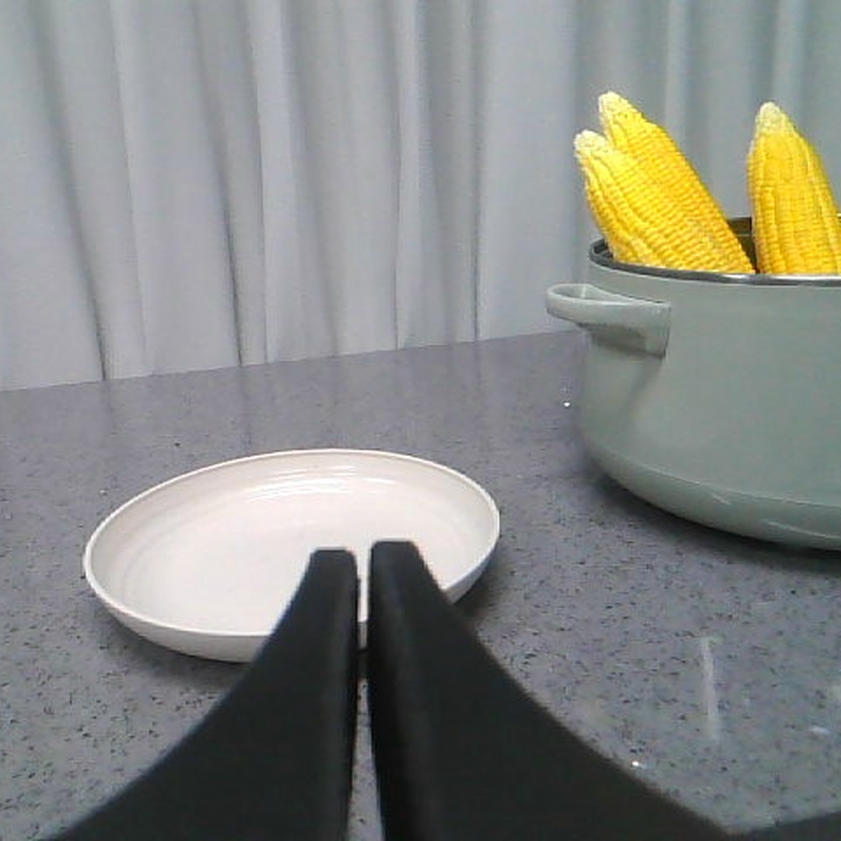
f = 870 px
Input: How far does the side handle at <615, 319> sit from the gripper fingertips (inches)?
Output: Something like 12.4 inches.
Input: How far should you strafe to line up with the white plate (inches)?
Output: Around 3.0 inches left.
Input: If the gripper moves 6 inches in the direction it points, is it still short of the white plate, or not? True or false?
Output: True.
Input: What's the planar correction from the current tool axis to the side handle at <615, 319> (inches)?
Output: Shift 4.9 inches right and 2.0 inches down.
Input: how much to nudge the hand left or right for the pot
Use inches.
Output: Best guess: 7.0 inches right.
